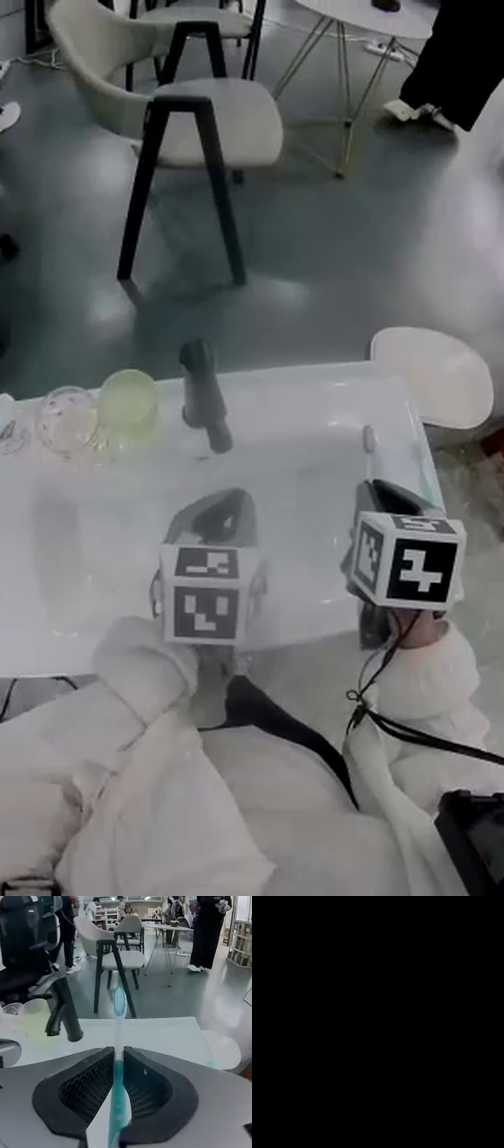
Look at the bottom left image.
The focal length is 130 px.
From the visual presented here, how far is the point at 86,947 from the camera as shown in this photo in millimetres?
752

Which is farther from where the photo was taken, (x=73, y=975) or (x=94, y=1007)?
(x=73, y=975)

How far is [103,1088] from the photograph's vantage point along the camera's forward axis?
98mm

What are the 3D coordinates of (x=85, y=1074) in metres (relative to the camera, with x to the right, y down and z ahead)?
(-0.024, 0.032, 0.076)

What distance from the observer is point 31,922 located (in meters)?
0.73

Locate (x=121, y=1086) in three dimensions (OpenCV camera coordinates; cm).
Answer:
(-0.4, 5.7, 11.2)

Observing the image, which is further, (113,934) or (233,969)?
(233,969)

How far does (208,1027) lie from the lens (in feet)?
3.18

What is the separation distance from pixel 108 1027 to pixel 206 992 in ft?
4.60

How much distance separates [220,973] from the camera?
1720mm

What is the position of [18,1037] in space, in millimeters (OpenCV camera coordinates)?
(-296, 60, 306)

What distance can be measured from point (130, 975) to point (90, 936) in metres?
0.93

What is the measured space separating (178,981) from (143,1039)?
1.47 metres

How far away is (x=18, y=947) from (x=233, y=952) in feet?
11.73

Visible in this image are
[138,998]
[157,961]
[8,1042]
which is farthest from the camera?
[157,961]

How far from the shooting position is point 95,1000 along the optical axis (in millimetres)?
1031

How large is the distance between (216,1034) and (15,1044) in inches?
43.74

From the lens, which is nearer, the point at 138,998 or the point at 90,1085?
the point at 90,1085

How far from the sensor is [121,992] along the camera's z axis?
0.13 meters

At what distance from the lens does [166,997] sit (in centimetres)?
129.0

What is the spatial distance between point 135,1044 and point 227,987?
5.767 ft

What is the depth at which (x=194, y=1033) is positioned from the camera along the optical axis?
13.66 inches

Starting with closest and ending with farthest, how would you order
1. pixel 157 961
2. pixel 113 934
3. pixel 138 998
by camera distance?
pixel 113 934, pixel 138 998, pixel 157 961
